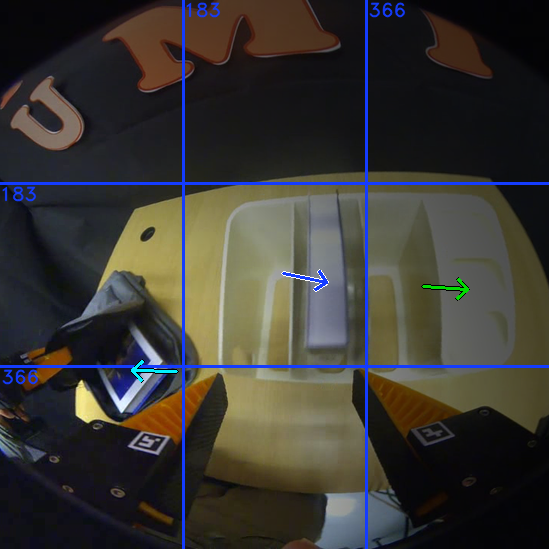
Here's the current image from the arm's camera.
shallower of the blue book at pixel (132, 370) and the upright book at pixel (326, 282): the upright book
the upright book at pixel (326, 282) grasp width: 2.8 cm
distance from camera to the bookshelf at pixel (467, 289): 20.6 cm
